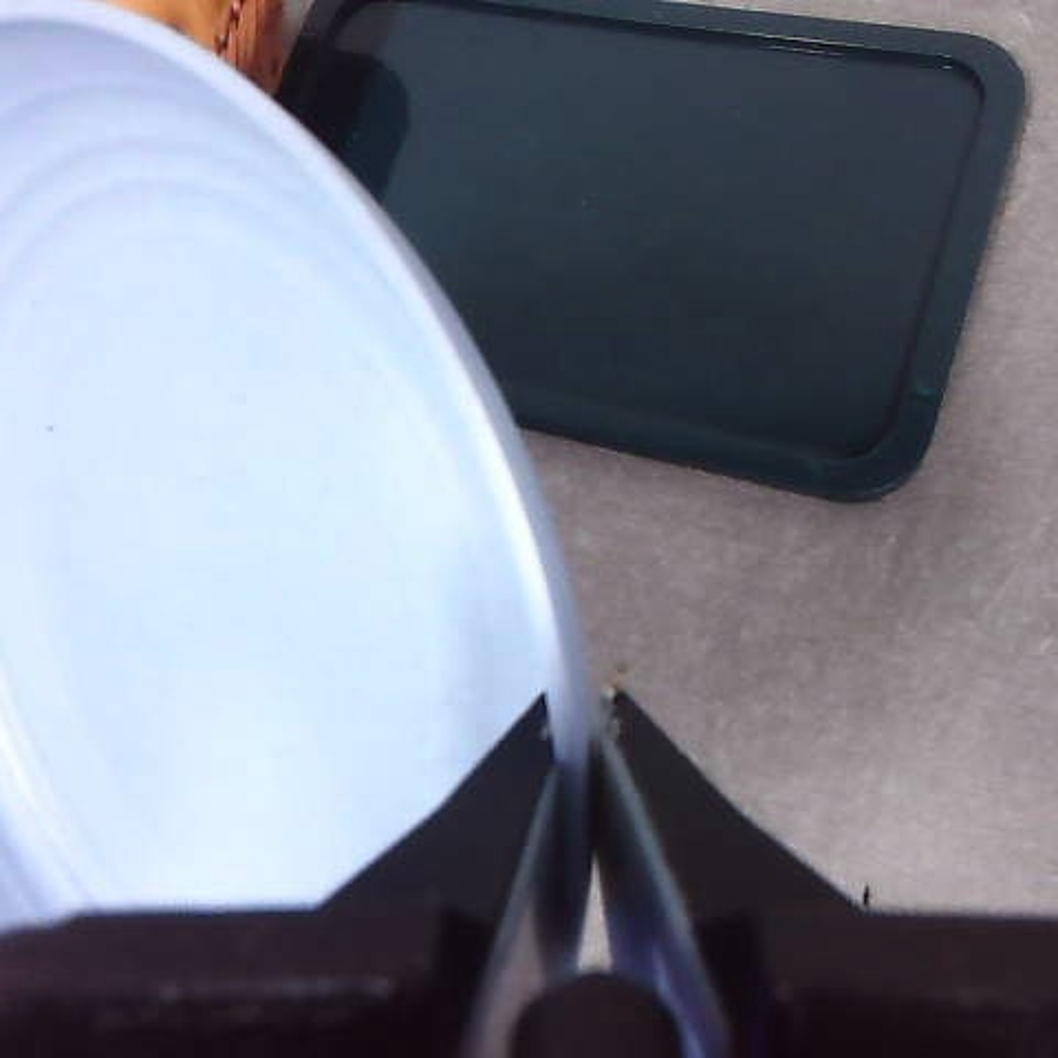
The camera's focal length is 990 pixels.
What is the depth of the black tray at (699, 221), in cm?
36.6
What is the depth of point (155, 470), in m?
0.177
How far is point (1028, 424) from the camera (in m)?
0.308
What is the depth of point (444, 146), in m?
0.374
